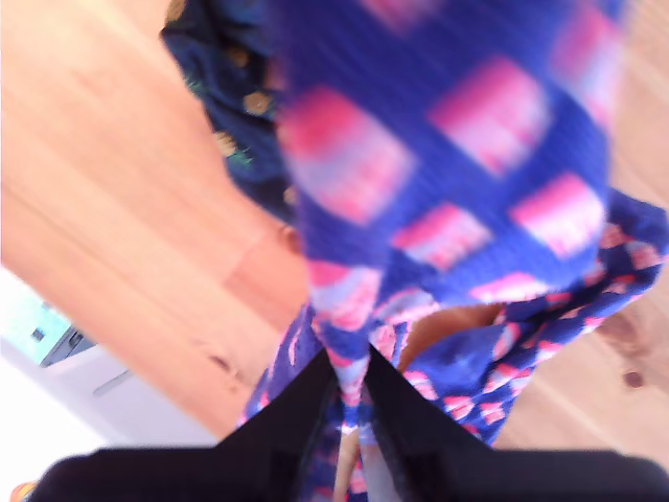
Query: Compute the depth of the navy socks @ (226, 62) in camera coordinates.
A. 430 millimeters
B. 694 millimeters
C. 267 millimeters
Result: C
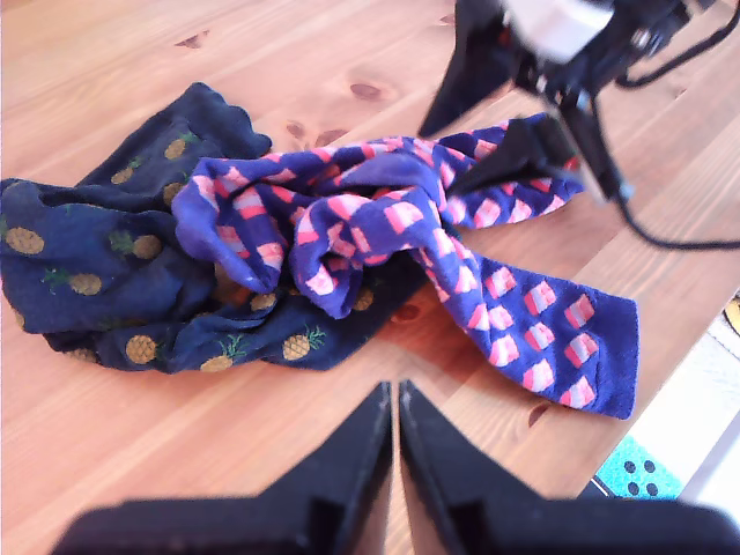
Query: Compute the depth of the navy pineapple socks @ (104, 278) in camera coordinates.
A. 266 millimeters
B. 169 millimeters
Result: A
